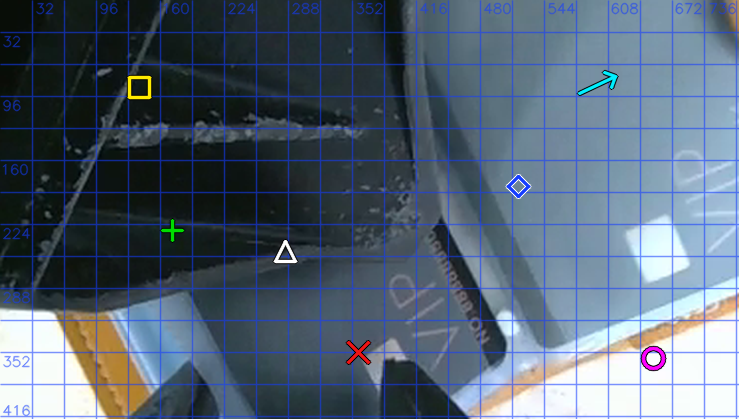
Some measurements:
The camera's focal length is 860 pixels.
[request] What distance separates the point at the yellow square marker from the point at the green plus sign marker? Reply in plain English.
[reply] The distance separating the point at the yellow square marker and the point at the green plus sign marker is roughly 2.6 cm.
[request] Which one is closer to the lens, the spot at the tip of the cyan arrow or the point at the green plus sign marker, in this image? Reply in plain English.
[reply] Comparing the spot at the tip of the cyan arrow with the point at the green plus sign marker, the nearer to the camera is the point at the green plus sign marker.
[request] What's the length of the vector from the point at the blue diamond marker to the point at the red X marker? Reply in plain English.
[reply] The distance of the point at the blue diamond marker from the point at the red X marker is about 4.3 cm.
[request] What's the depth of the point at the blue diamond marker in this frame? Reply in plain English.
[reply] The point at the blue diamond marker has a depth from the camera of 16.1 cm.
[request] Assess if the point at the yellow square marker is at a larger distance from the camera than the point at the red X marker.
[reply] No.
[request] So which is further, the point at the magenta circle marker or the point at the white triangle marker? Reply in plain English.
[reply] Ranking the point at the magenta circle marker and the point at the white triangle marker by depth, the farther comes out as the point at the magenta circle marker.
